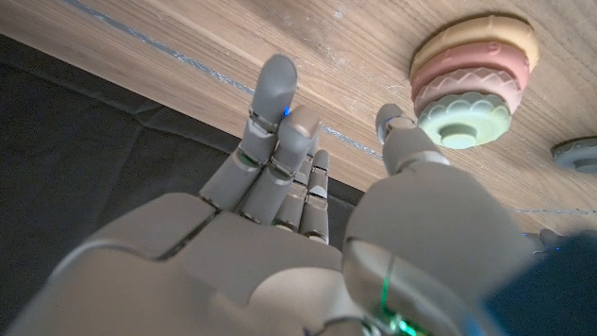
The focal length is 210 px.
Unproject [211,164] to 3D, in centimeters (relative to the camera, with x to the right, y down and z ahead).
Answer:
(-22.6, -0.7, 55.4)

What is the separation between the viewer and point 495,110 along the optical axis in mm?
155

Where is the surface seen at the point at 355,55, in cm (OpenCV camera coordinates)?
(6.2, -11.3, 23.2)

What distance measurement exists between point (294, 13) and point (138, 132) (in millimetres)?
486

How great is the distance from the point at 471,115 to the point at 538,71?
0.094 meters

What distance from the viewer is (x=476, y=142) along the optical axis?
0.617ft

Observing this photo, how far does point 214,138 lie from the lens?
568 millimetres

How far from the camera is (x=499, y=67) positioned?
0.157 m

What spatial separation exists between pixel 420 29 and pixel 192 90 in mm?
390

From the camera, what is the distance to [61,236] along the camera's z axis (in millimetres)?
429

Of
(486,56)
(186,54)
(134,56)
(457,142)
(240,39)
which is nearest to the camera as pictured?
(486,56)

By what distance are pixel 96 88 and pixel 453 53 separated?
666 mm

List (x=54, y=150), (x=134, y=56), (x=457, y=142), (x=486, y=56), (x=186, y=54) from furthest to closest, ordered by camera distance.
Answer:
1. (x=54, y=150)
2. (x=134, y=56)
3. (x=186, y=54)
4. (x=457, y=142)
5. (x=486, y=56)

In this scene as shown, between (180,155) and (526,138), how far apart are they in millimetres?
643

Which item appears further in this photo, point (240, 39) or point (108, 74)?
point (108, 74)

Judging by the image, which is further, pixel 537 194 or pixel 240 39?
pixel 537 194

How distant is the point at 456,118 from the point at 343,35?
12.7 centimetres

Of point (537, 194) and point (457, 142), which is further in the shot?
point (537, 194)

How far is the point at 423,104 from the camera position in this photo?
18.7 centimetres

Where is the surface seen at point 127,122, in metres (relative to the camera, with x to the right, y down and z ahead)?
(-0.401, -0.098, 0.506)

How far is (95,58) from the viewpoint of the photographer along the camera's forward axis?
0.417 m

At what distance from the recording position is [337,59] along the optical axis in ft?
0.804

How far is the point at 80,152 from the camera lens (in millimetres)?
466
